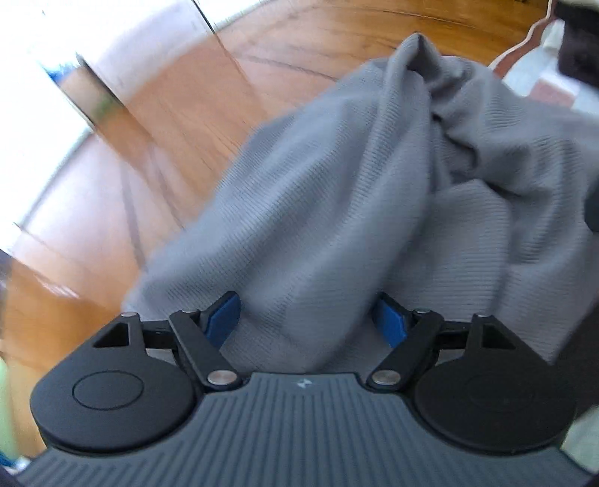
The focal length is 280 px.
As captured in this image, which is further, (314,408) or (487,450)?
(314,408)

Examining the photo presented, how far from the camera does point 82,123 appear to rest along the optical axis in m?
0.76

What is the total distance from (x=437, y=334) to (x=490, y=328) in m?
0.02

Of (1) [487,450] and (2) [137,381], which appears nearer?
(1) [487,450]

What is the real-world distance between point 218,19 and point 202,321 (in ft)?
3.66

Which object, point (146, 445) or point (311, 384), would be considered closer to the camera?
point (146, 445)

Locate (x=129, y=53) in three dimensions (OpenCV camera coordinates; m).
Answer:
(-0.632, -0.717, 0.672)

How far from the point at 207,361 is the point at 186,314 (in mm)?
35

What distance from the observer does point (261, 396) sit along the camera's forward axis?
6.0 cm

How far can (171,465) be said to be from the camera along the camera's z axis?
0.04 metres

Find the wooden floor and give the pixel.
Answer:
(179, 123)

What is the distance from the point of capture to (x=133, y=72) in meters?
0.74

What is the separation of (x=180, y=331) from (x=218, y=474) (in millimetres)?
59

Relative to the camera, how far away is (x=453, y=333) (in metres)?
0.09

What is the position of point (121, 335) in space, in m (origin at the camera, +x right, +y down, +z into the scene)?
(-0.067, 0.031, 0.083)

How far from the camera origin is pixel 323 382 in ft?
0.21

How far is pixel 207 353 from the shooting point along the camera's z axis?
0.252 feet

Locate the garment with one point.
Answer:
[374,194]

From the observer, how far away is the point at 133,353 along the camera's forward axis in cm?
6.7
